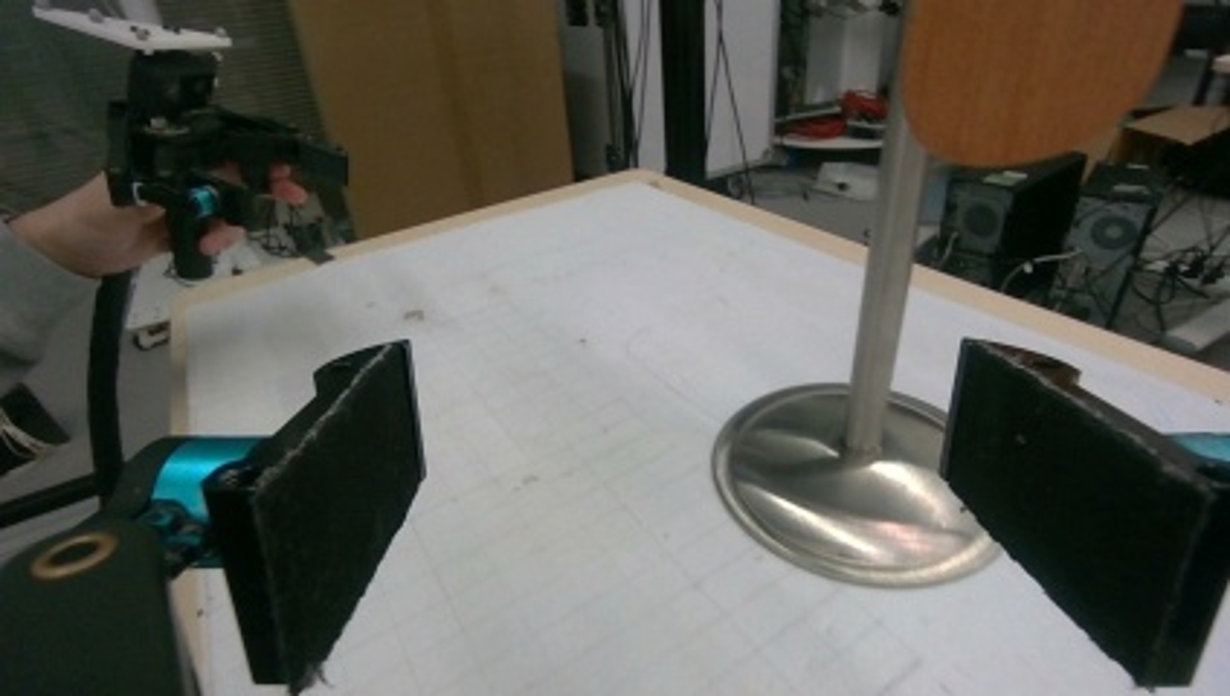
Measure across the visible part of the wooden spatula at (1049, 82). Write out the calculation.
True span ≈ 7.2 cm
Edge pixels: (903, 82), (1153, 82)
Span in the image = 1153 - 903 = 250 px
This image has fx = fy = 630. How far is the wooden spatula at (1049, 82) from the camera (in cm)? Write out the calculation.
Depth = focal length × true span / span in the image = 630 × 7.2 / 250 = 18.1 cm
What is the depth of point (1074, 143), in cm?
18.9
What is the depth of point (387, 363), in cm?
8.7
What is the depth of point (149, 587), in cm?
5.1
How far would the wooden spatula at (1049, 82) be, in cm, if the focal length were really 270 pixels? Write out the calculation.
Depth = focal length × true span / span in the image = 270 × 7.2 / 250 = 7.8 cm
